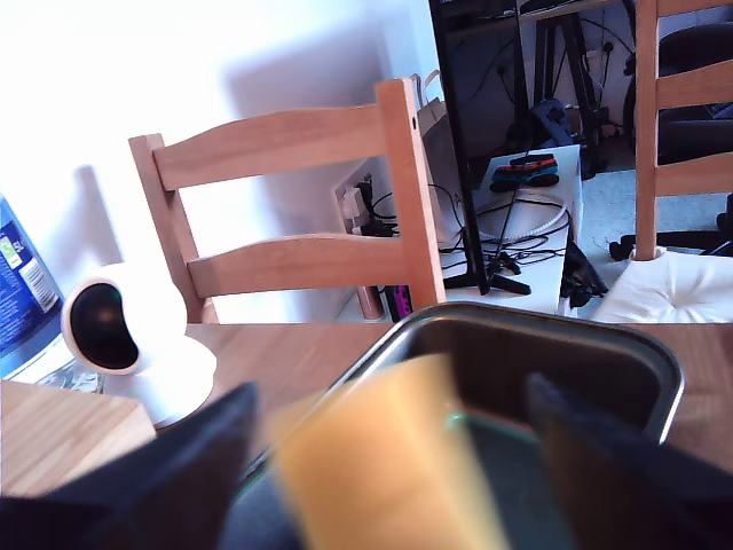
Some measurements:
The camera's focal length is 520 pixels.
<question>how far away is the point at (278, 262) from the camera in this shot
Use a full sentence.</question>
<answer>From the viewpoint of this photo, the point at (278, 262) is 23.4 in away.</answer>
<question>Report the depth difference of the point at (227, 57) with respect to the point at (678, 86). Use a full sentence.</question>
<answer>The point at (227, 57) is farther from the camera than the point at (678, 86) by 5.5 in.</answer>
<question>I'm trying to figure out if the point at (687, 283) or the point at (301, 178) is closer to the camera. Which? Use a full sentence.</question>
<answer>Of the point at (687, 283) and the point at (301, 178), the lower depth value goes to the point at (687, 283).</answer>
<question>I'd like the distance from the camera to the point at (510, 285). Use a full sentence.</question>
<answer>In camera coordinates, the point at (510, 285) has a depth of 37.4 in.</answer>
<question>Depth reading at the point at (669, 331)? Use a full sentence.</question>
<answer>The distance from the camera to the point at (669, 331) is 13.6 in.</answer>
